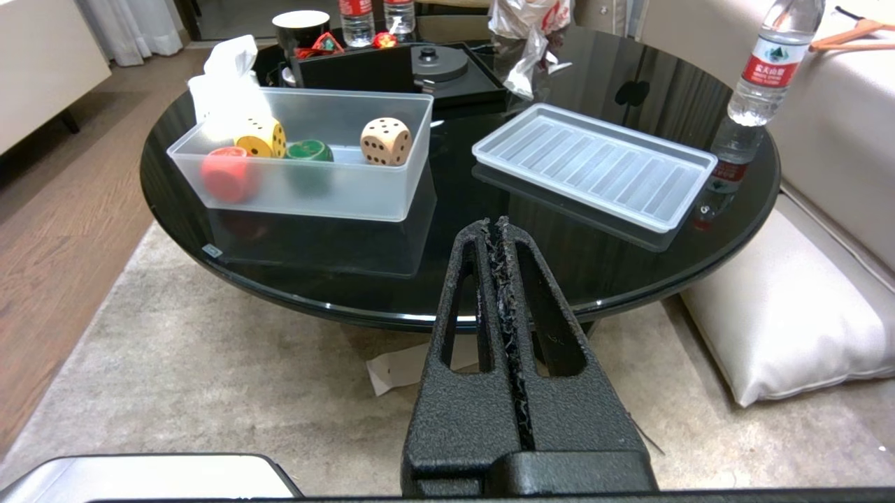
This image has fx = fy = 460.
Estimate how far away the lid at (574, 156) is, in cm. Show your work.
Physical span: about 26.4 cm
Edge pixels: (495, 130), (695, 197)
Apparent span = sqrt((695 - 495)^2 + (197 - 130)^2) = 211 px
Distance from the camera = focal length * physical span / apparent span = 460 * 26.4 / 211 = 57.6 cm
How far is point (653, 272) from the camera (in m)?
0.45
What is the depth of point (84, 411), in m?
0.79
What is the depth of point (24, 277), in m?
1.03
